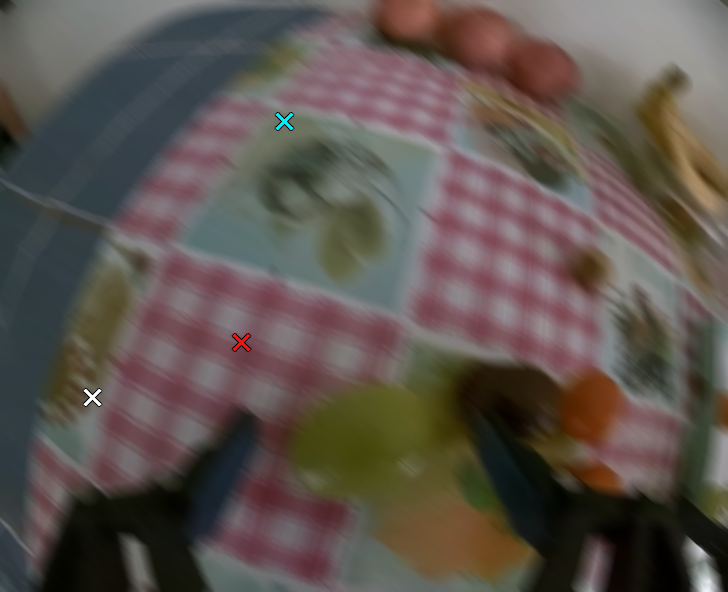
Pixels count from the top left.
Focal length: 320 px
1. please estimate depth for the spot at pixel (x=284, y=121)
7.3 inches
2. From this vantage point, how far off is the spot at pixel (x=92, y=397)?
4.3 inches
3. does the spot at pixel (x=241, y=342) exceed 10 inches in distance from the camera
no
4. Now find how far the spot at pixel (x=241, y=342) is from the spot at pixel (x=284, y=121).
5.7 inches
